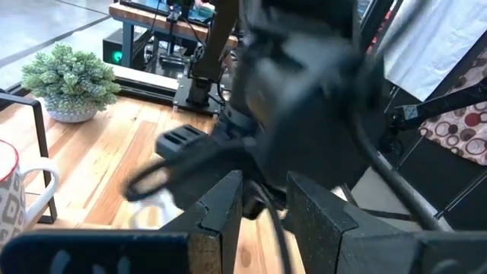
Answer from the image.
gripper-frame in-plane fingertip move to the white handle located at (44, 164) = Left 20.3 centimeters, down 4.8 centimeters.
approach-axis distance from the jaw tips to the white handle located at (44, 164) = 11.4 centimeters.
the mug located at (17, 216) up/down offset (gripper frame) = Down 9.0 centimeters.
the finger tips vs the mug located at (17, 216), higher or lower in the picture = Higher.
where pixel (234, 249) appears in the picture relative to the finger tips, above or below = Below.
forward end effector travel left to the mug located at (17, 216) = 9.2 centimeters.
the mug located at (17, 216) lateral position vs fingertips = Left 22.3 centimeters.
